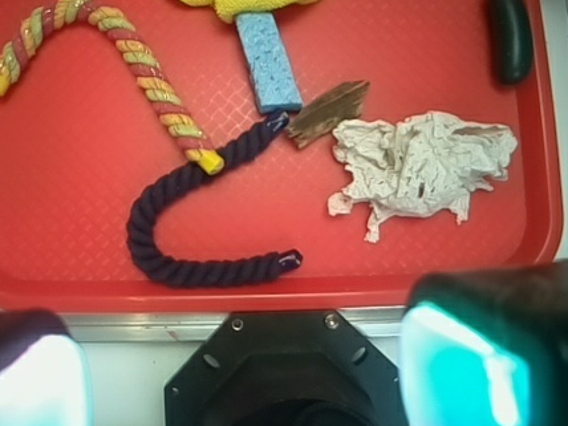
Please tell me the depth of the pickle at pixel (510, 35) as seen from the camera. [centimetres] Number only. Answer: 29.0
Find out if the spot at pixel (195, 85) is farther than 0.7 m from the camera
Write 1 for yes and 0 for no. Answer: 0
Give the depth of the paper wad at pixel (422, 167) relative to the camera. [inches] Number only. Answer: 10.5
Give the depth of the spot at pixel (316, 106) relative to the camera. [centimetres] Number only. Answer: 27.7
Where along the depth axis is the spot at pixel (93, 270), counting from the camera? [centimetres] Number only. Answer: 27.7
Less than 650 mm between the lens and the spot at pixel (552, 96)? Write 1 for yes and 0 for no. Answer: 1
